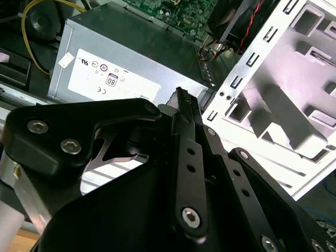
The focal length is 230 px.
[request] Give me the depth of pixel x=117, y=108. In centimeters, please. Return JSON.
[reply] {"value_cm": 10.5}
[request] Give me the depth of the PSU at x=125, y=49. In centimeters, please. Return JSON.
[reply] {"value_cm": 19.6}
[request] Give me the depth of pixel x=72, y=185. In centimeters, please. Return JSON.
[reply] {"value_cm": 7.7}
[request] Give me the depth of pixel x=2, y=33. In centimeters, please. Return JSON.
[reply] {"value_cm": 29.7}
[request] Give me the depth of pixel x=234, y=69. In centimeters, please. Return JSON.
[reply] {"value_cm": 18.9}
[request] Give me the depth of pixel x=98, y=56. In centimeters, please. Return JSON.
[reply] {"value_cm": 20.0}
